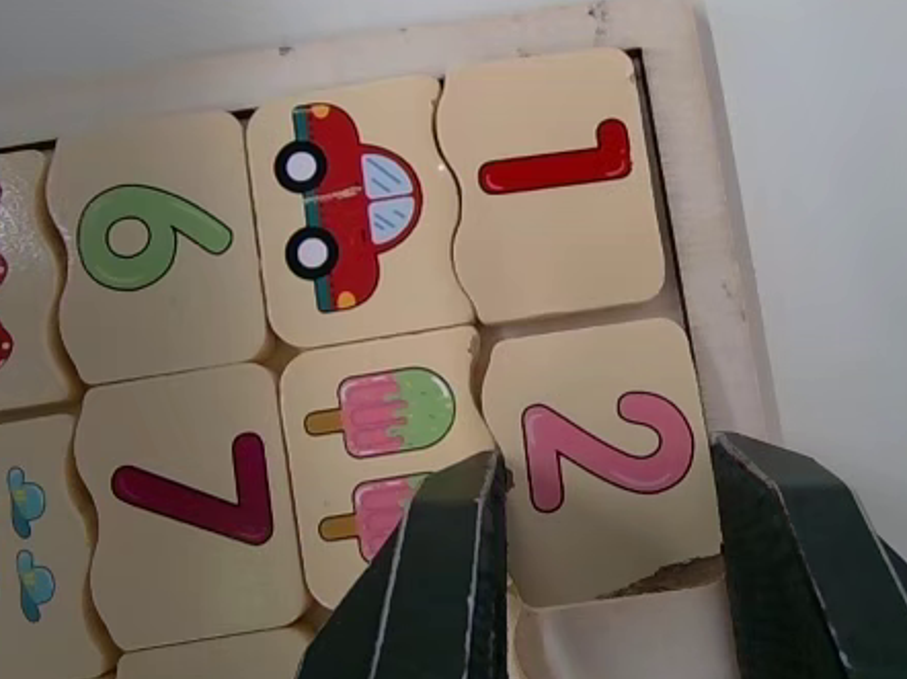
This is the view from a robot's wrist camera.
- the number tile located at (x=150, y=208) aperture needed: 2.6 cm
